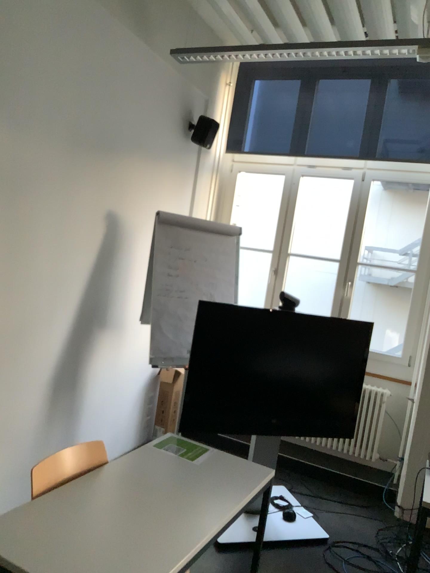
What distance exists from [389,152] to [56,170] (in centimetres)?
261

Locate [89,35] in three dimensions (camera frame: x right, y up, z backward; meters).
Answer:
(-0.72, 1.41, -2.77)

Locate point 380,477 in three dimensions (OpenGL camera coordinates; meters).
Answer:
(1.33, -1.57, -3.83)

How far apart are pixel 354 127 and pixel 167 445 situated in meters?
2.99

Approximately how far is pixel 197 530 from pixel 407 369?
2.88m

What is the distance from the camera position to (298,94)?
4.46 meters

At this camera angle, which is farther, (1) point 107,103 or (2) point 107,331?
(2) point 107,331

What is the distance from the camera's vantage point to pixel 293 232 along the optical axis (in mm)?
4449

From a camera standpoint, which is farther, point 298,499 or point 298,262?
point 298,262

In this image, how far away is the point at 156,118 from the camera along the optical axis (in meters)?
3.56

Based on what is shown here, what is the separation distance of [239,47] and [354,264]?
2.05 metres

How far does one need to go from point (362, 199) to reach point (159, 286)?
2.03 metres

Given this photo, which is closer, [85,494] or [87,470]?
[85,494]

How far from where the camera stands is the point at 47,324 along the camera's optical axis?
2.83m

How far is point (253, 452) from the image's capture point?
3.11m

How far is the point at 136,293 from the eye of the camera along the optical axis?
11.9 ft

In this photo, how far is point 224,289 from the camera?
362 cm

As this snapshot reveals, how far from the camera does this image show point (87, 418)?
11.0 ft

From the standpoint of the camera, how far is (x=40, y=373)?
2.84 m

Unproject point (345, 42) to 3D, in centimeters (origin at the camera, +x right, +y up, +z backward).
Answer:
(78, 142, -288)

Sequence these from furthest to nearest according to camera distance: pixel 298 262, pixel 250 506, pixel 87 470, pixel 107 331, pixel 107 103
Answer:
1. pixel 298 262
2. pixel 107 331
3. pixel 107 103
4. pixel 250 506
5. pixel 87 470

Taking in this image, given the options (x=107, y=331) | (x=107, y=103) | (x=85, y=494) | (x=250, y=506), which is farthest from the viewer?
(x=107, y=331)

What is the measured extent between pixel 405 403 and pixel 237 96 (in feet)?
10.2
